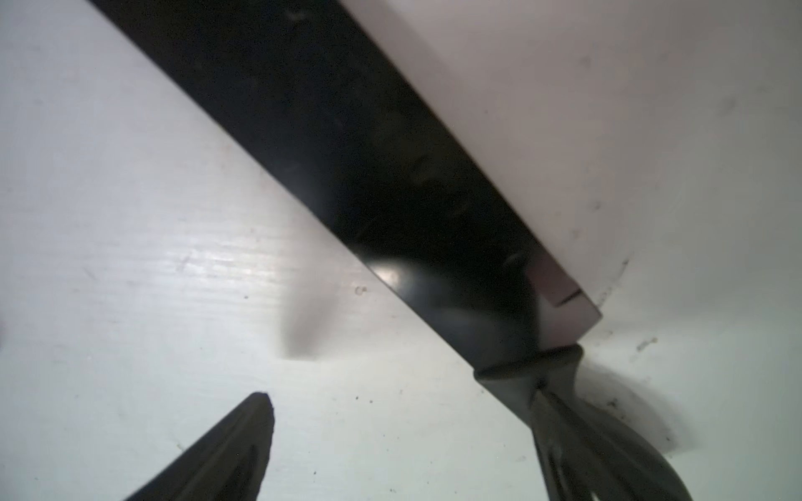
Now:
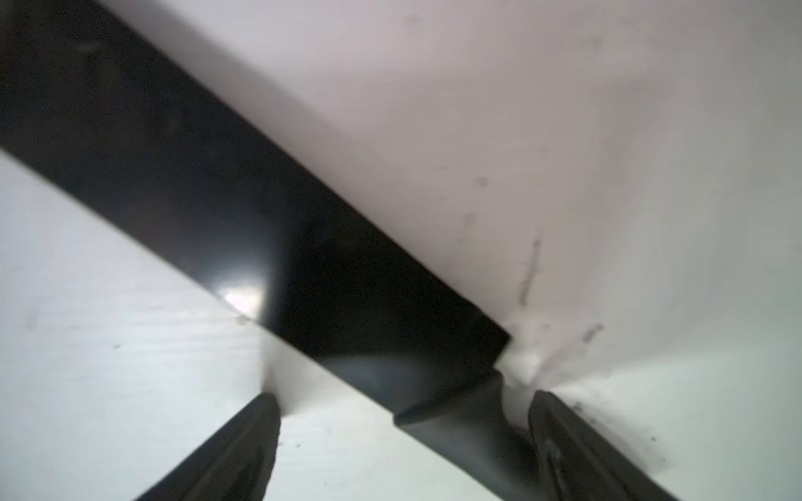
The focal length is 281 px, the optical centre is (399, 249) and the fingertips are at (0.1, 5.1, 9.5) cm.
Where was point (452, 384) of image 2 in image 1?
[537, 350]
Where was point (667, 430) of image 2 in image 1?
[696, 414]
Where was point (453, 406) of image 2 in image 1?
[533, 369]
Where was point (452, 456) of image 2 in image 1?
[521, 414]
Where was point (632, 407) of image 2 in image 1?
[673, 387]
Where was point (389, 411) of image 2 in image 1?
[470, 367]
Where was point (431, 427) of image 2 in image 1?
[509, 385]
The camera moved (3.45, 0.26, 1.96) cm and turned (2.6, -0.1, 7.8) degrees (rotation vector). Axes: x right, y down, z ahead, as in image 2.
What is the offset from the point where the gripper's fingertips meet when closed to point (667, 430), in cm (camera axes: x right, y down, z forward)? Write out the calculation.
Match in image 1: (696, 414)
Lens distortion: small, but non-square pixels can throw off triangulation
Depth by eye ≈ 10.9 cm
Right of the camera ≈ 10.4 cm
Down from the camera ≈ 6.6 cm
From the fingertips = (right, down, depth) - fingertips = (10.4, 6.6, 10.9) - (0.1, 5.1, 9.5) = (10.3, 1.5, 1.4) cm
Between the fingers? no
